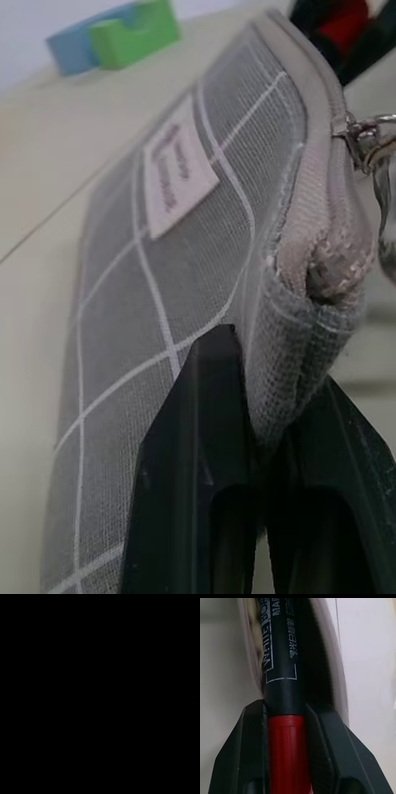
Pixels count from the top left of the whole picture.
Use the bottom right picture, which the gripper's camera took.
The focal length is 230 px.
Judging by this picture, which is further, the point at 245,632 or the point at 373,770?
the point at 245,632

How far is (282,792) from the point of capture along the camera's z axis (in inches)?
3.19

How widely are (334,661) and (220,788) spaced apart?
0.062 m

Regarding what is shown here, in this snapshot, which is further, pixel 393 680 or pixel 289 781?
pixel 393 680

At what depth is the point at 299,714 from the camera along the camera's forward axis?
88mm

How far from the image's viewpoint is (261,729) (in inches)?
2.86

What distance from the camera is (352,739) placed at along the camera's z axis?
73 mm

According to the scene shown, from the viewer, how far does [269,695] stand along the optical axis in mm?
91

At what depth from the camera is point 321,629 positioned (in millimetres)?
94

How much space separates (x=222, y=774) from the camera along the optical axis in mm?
60

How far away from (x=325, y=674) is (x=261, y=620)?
37mm

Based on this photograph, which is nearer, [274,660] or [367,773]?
[367,773]

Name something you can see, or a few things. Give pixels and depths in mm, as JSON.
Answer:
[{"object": "red marker", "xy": [280, 659], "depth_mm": 94}]

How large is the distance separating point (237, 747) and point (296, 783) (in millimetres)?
28

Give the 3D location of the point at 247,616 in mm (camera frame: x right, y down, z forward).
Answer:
(-23, -36, 101)

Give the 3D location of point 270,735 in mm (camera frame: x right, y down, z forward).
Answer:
(-10, 15, 85)

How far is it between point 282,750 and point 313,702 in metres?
0.022

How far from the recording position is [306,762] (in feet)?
0.277
